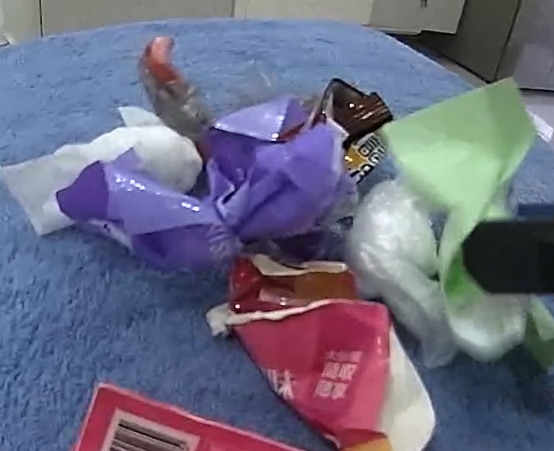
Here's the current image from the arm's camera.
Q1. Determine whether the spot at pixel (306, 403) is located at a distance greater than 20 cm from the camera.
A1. no

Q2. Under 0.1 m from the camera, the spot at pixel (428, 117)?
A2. no

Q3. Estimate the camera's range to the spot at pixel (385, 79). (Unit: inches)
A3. 14.3

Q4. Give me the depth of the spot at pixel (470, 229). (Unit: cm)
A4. 13.4

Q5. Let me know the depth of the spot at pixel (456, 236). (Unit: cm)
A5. 13.6

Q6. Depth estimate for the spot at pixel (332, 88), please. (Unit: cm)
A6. 20.9

